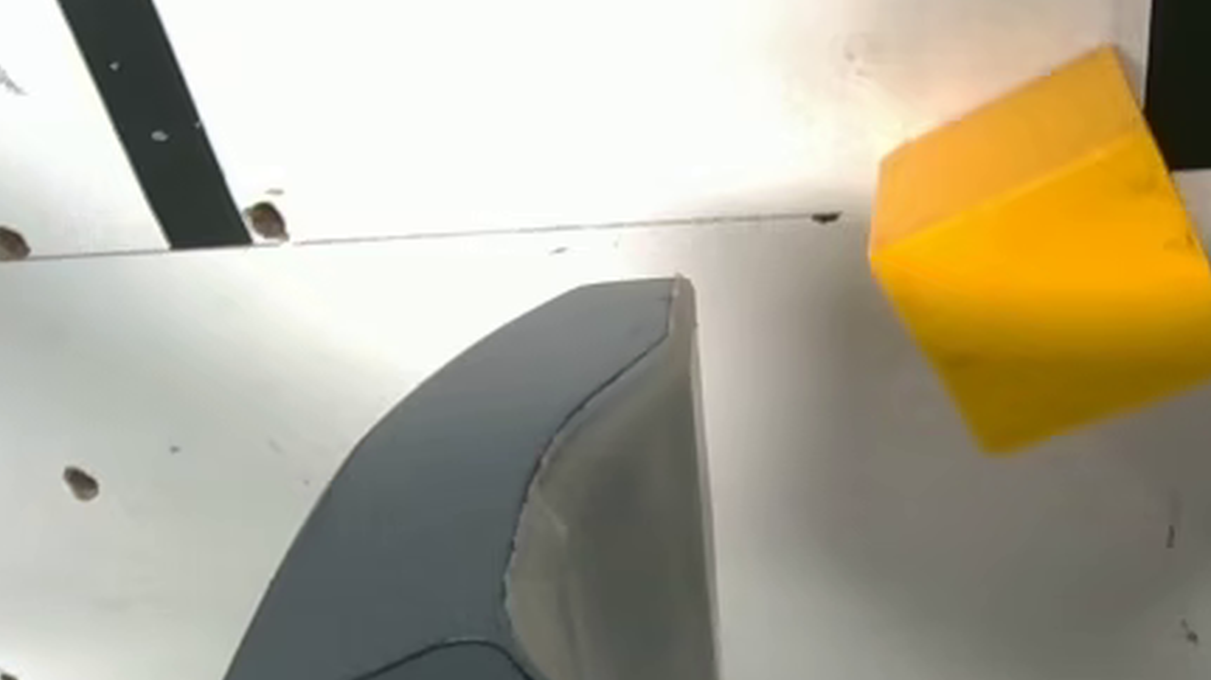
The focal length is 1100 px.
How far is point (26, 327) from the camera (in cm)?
24.8
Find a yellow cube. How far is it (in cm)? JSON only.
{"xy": [1057, 254], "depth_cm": 14.7}
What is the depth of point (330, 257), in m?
0.222
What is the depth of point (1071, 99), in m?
0.161
